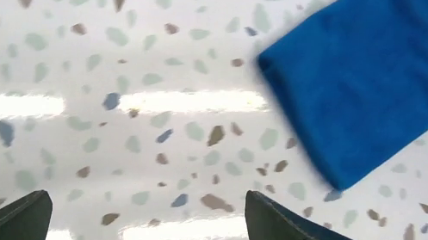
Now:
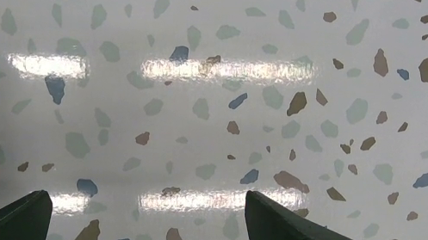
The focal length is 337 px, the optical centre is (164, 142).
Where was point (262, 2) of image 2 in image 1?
[179, 53]
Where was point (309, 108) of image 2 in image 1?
[227, 139]
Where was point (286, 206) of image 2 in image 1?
[214, 224]
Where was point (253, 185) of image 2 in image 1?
[183, 207]
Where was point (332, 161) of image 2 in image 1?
[251, 182]
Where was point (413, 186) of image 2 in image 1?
[324, 200]
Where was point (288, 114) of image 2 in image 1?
[209, 145]
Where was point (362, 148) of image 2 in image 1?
[276, 170]
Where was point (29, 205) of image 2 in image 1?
on the gripper
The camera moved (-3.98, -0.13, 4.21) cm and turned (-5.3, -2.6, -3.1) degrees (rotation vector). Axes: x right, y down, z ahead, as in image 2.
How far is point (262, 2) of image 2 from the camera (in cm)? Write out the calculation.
Same point in image 1: (179, 53)
Lens distortion: small
Without the rotation = (179, 53) rotated by (5.3, 2.6, 3.1) degrees = (201, 20)
Disparity in x = 201 - 262 = -61 px
Pixels from centre = 201 - 164 = 37 px
Depth = (focal length * move right - pixels from centre * move ahead) / disparity = (337 * (-3.98) - 37 * 4.21) / (-61) = (-1341.26 - 155.77) / (-61) = -1497.03 / (-61) = 24.5 cm
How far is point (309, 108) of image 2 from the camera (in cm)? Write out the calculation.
Same point in image 1: (227, 139)
Lens distortion: small
Without the rotation = (227, 139) rotated by (5.3, 2.6, 3.1) degrees = (244, 111)
Disparity in x = 244 - 309 = -65 px
Pixels from centre = 244 - 164 = 80 px
Depth = (focal length * move right - pixels from centre * move ahead) / disparity = (337 * (-3.98) - 80 * 4.21) / (-65) = (-1341.26 - 336.8) / (-65) = -1678.06 / (-65) = 25.8 cm
